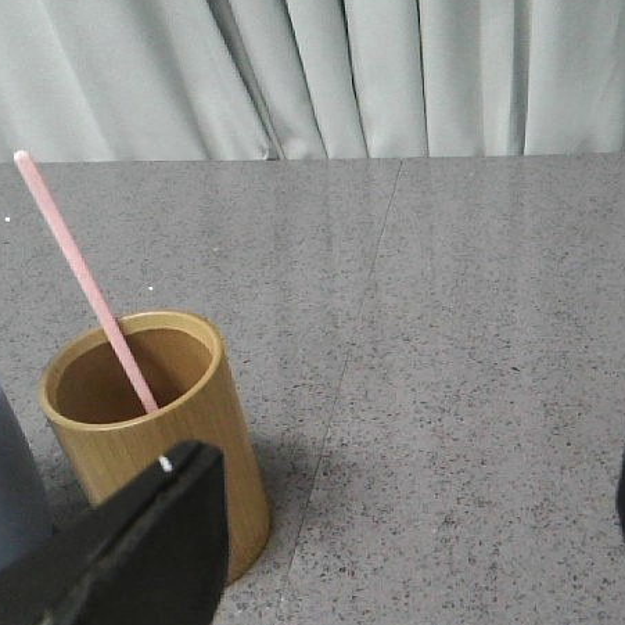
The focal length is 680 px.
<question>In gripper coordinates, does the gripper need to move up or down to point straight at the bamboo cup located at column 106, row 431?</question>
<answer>Down.</answer>
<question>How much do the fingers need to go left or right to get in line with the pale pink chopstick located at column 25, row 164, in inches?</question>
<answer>Left: 6.9 inches.</answer>
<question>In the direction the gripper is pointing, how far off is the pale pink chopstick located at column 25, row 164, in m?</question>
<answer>0.211 metres.</answer>
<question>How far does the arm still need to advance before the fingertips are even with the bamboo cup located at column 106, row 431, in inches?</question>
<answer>5.7 inches.</answer>
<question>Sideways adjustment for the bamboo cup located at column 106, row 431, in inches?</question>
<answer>Left: 5.0 inches.</answer>
